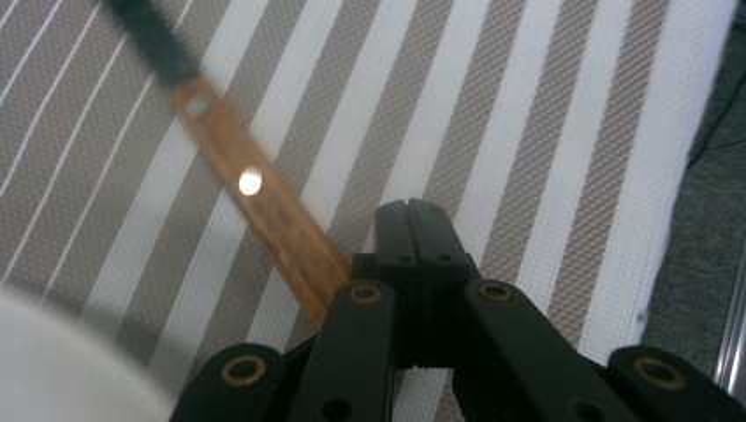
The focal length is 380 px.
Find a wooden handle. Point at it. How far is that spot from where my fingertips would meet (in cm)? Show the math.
Where the fingertips would meet: at (402, 233), depth ≈ 11.2 cm
Wooden handle: at (264, 203), depth ≈ 10.9 cm
Forward = object depth − fingertip depth = 10.9 − 11.2 = -0.3 cm
Right of the fingertips ≈ -3.9 cm
Down from the fingertips ≈ -0.9 cm
Distance = √(forward² + right² + down²) = √((-0.3)² + (-3.9)² + (-0.9)²) = 4.0 cm
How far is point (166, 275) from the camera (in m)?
0.110
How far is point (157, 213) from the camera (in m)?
0.112
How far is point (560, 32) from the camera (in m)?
0.124
